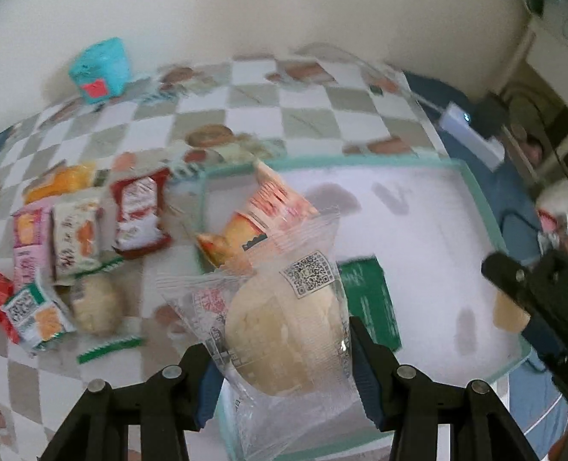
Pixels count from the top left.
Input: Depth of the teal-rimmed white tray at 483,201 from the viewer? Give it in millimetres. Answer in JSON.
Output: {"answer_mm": 230}
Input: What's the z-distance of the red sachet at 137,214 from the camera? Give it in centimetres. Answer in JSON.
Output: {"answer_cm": 19.7}
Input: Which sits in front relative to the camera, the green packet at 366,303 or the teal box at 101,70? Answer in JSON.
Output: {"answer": "green packet"}
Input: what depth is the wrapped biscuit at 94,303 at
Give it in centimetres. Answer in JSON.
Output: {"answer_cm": 16.2}
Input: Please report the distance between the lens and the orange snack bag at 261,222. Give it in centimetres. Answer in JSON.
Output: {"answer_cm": 18.4}
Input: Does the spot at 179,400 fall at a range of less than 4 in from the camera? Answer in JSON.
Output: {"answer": true}
